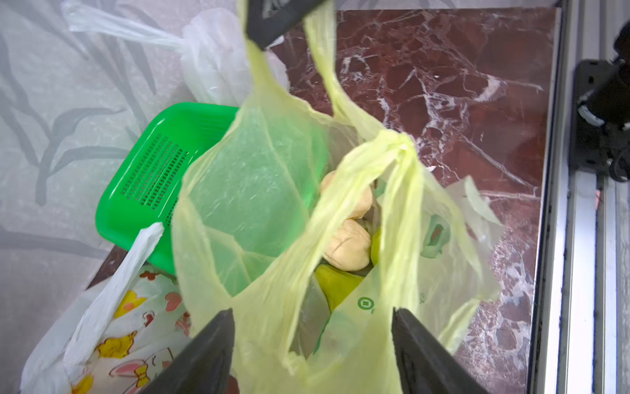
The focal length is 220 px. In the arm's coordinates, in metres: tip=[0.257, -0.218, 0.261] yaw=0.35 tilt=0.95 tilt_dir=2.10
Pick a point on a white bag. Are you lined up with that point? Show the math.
White bag: at (211, 45)
Spot straight below the gripper: (357, 315)
Error right in the image ≈ -0.202 m
Error up in the image ≈ 0.393 m
Image right, in the arm's axes = (cos(yaw), sin(yaw)) = (cos(0.35), sin(0.35)) = (0.939, 0.343)
Image up, in the arm's axes = (-sin(yaw), cos(yaw)) = (-0.343, 0.939)
Move = error right × image right + error up × image up = -0.202 × (0.939, 0.343) + 0.393 × (-0.343, 0.939) = (-0.324, 0.300) m
Target = tip + move = (0.257, -0.218) + (-0.324, 0.300) = (-0.067, 0.082) m
Distance to move = √((-0.324)² + 0.300²) = 0.442 m
Lined up (within 0.02 m)? 0.442 ≥ 0.02, so no
